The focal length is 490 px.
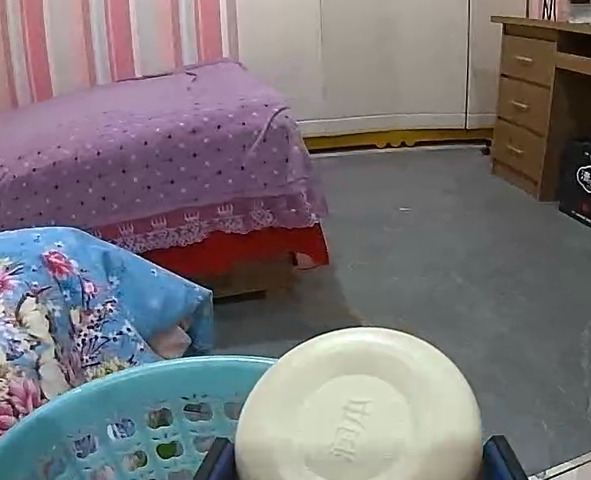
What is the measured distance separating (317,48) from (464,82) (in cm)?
82.3

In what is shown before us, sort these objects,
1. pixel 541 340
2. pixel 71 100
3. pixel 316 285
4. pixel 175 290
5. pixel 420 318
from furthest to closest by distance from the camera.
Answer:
1. pixel 71 100
2. pixel 316 285
3. pixel 420 318
4. pixel 541 340
5. pixel 175 290

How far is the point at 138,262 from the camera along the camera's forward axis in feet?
1.791

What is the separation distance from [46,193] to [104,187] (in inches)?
5.33

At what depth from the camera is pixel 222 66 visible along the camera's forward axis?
7.110 ft

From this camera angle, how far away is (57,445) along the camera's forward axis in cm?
22.7

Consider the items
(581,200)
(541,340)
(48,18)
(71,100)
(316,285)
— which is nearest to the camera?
(541,340)

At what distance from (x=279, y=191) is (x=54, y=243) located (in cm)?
64.4

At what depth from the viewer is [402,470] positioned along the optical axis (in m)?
0.096

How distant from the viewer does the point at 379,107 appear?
248.9 cm

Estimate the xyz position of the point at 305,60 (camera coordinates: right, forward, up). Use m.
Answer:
(0.033, 2.332, 0.892)

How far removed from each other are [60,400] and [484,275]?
127.4 cm

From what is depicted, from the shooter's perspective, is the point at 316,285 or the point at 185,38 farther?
the point at 185,38

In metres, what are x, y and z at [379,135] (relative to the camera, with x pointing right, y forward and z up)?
(0.433, 2.554, 0.561)

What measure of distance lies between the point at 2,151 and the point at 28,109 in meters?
1.112

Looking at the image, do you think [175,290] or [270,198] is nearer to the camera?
[175,290]

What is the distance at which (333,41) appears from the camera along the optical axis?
7.610 ft

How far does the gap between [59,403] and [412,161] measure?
2.263 meters

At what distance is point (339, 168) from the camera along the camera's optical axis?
2292mm

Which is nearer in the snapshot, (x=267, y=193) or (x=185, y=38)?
(x=267, y=193)

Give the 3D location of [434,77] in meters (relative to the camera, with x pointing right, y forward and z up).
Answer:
(0.712, 2.468, 0.890)

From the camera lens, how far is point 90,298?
416 millimetres

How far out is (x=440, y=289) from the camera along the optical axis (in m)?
1.274
